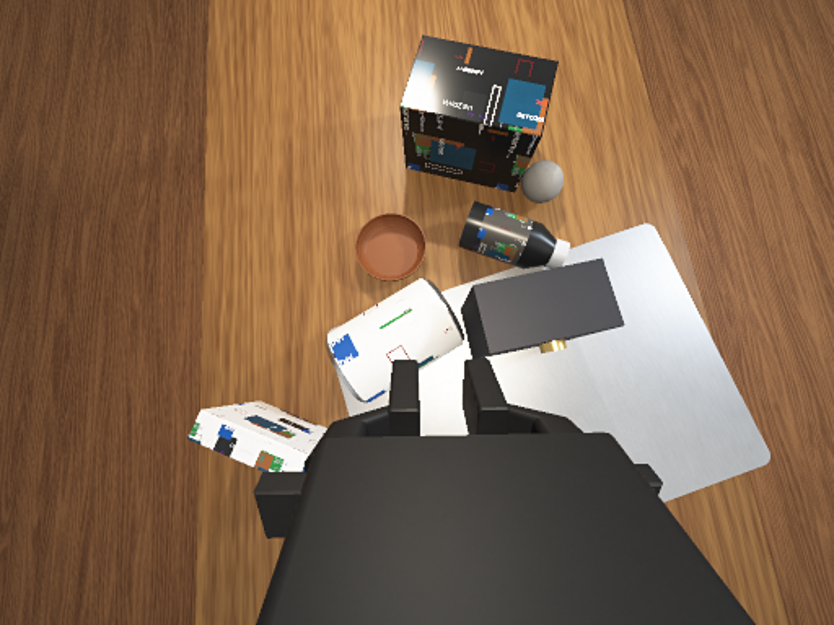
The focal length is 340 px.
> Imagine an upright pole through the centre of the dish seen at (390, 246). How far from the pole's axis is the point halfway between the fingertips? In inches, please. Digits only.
5.6
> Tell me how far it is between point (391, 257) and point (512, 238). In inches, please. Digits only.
5.0
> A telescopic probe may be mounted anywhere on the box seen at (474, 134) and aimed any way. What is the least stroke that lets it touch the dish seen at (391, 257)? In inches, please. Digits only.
2.6
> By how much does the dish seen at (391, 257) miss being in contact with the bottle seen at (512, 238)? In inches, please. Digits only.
1.3
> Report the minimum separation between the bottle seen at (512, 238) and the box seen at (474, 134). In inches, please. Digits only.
1.5
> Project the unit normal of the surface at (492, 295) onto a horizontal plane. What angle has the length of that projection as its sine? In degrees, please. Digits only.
0
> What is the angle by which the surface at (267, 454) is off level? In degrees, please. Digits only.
0
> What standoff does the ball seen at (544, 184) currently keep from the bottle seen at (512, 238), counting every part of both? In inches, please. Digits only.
1.2
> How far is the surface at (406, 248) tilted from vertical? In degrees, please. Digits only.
89
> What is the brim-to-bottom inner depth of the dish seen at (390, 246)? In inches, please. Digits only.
0.6
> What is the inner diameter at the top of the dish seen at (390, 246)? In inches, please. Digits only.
2.9
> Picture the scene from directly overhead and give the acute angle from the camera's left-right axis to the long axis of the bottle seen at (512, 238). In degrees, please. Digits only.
21
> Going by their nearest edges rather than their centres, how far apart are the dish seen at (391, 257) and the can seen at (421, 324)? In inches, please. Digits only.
0.7
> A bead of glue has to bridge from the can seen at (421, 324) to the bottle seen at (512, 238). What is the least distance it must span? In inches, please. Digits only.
2.1
